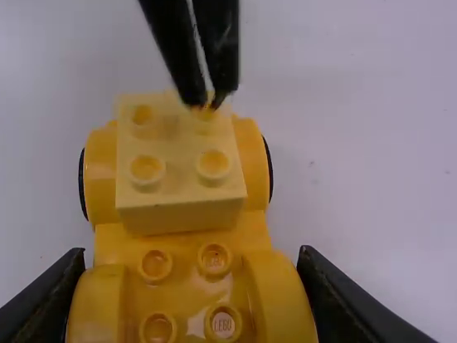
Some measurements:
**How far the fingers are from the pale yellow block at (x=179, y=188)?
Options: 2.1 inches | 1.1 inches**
1.1 inches

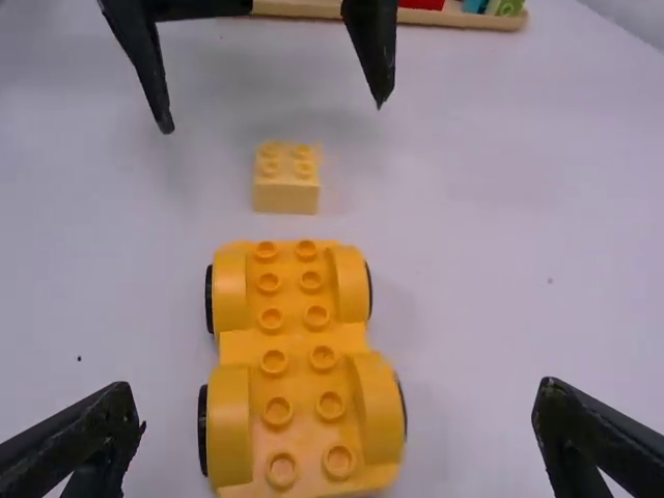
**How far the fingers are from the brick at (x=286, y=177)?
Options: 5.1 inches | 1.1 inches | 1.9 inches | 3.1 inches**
5.1 inches

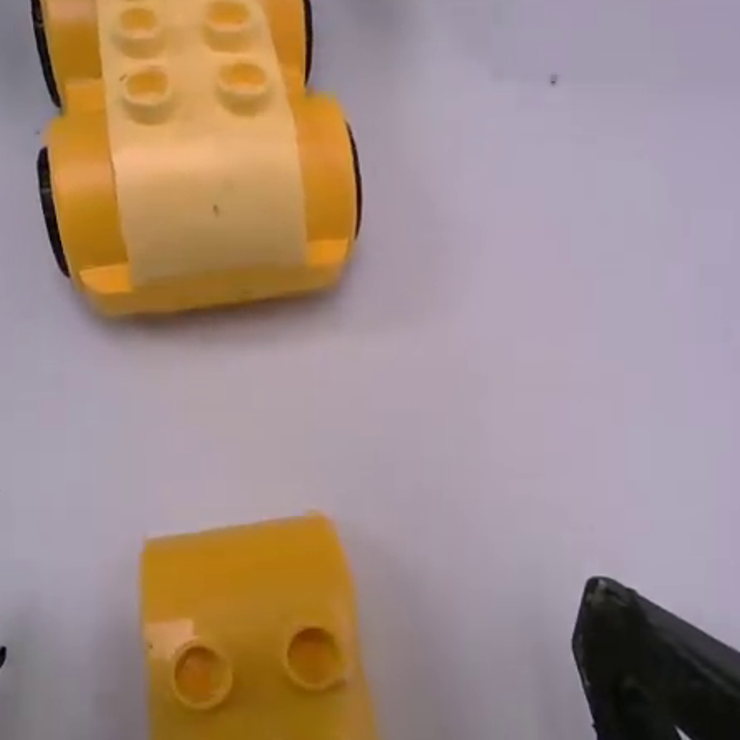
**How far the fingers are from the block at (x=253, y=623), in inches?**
0.2 inches.

